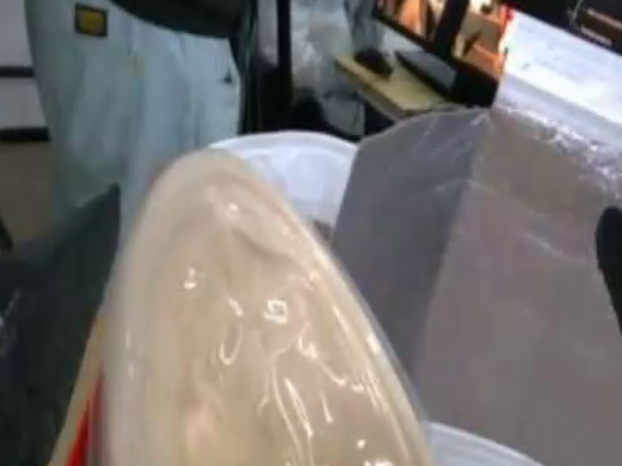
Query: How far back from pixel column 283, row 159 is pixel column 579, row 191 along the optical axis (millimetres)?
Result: 58 mm
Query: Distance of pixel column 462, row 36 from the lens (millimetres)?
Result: 1394 mm
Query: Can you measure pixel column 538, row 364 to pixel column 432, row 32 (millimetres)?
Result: 1208 mm
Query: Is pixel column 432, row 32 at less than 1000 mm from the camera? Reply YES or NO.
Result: NO
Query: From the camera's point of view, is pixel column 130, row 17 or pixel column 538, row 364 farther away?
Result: Pixel column 130, row 17
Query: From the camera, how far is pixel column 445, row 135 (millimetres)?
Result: 315 mm
